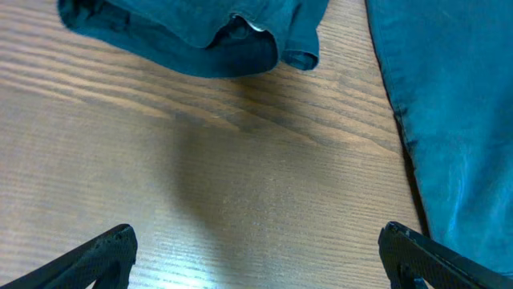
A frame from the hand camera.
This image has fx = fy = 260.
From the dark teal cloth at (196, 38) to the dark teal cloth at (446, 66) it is 10.1 inches.
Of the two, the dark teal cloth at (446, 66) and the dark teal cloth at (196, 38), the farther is the dark teal cloth at (446, 66).
